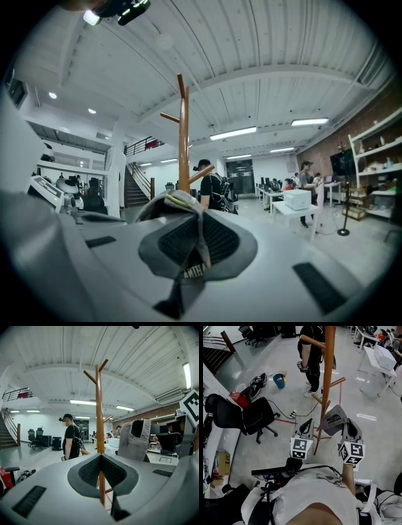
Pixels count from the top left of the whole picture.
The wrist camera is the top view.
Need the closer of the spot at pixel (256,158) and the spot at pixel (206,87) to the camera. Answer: spot at pixel (206,87)
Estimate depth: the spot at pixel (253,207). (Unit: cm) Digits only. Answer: 349
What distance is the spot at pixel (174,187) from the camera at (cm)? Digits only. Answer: 452
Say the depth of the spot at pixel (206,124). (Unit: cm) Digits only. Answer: 254
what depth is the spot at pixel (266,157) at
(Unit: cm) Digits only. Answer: 450
